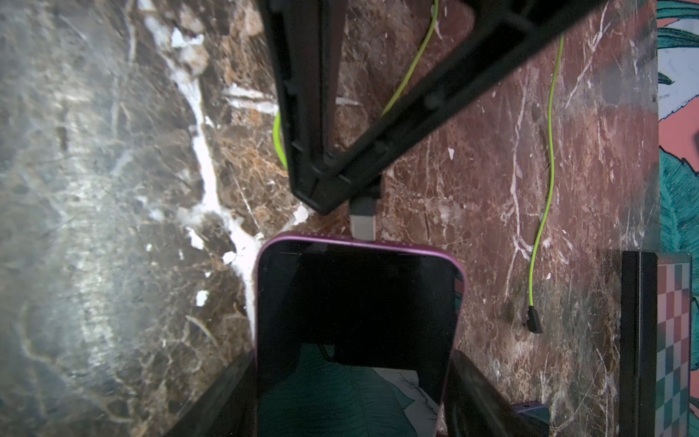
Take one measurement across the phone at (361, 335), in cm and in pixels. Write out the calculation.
True span ~ 7.0 cm
Endpoints: (256, 333), (453, 337)
Apparent span = sqrt((453 - 256)**2 + (337 - 333)**2) = 197 px
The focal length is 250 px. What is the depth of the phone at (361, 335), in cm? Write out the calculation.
Depth = focal length * true span / apparent span = 250 * 7.0 / 197 = 8.9 cm
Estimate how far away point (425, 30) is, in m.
0.166
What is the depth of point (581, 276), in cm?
26.7
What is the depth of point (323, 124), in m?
0.073
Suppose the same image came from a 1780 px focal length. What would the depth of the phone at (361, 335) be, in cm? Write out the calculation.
Depth = focal length * true span / apparent span = 1780 * 7.0 / 197 = 63.2 cm
